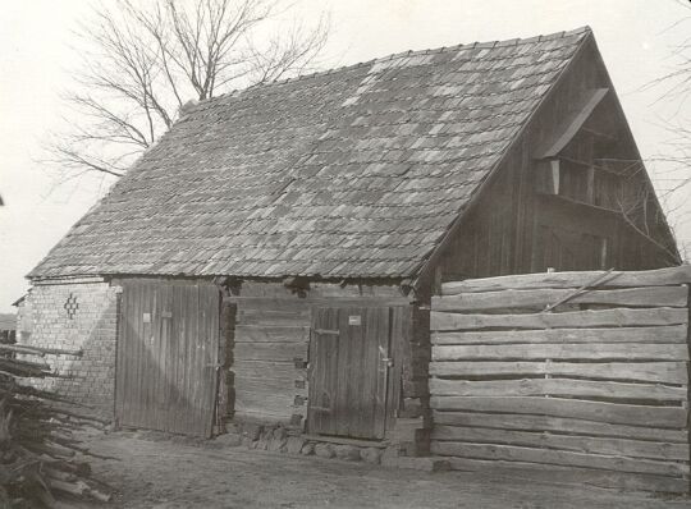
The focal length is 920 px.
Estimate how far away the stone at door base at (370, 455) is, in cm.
1275.0
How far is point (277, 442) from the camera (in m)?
14.016
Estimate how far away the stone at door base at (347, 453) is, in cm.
1304.7
